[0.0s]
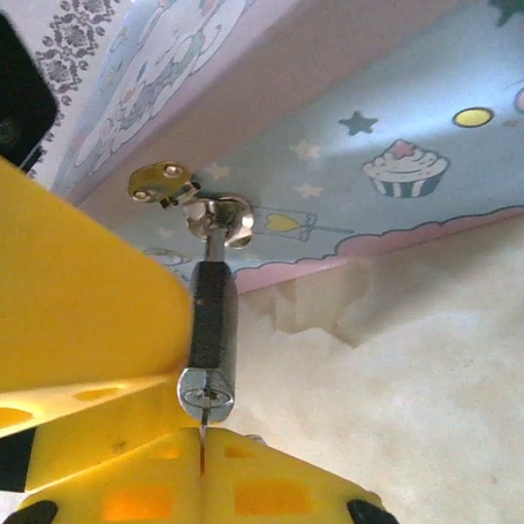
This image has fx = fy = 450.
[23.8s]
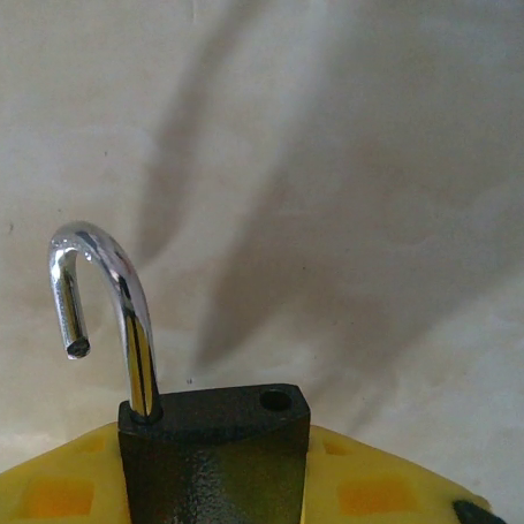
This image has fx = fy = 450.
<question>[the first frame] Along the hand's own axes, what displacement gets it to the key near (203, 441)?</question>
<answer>right 0.0 in, up 0.4 in and back 0.2 in</answer>
